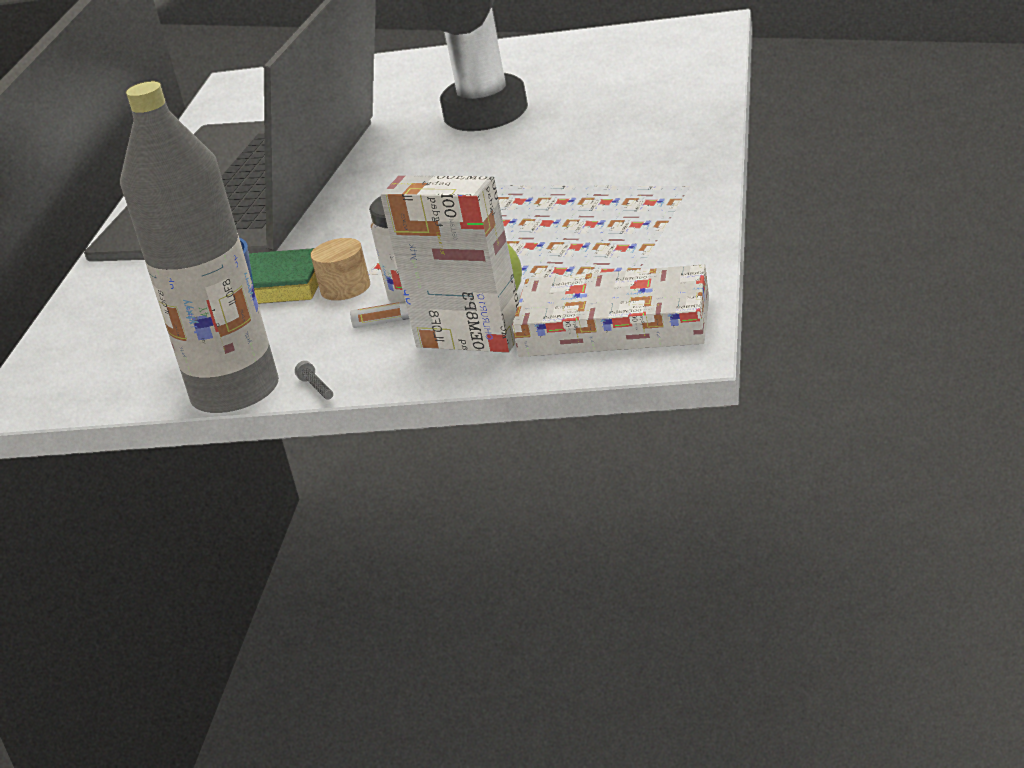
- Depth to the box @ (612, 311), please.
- approximately 157 centimeters
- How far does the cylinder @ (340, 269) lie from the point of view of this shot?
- approximately 174 centimeters
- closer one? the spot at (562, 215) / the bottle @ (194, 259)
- the bottle @ (194, 259)
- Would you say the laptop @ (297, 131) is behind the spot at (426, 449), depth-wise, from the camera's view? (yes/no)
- no
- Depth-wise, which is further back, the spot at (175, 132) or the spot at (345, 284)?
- the spot at (345, 284)
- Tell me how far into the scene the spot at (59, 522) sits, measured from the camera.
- approximately 200 centimeters
